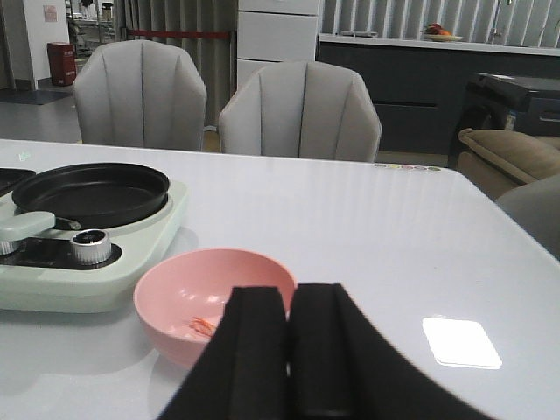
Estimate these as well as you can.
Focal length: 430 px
**Could you tell me how far apart the shrimp at pixel (204, 325) and the spot at pixel (452, 298) really are? Give it in mm.**
About 267 mm, straight-line.

**Estimate how far from the lens the spot at pixel (452, 298) is. Give it in mm.**
The depth is 466 mm.

**What depth does the camera see the pink bowl at pixel (192, 294) at? Give it in mm.**
396 mm from the camera.

**Tell me how far into the scene the spot at pixel (479, 287) sits, measured from the camera. Give it in mm.**
Looks like 491 mm.

**How far into the scene is the shrimp at pixel (204, 325), counting from the camera? Give it in mm.**
Approximately 381 mm.

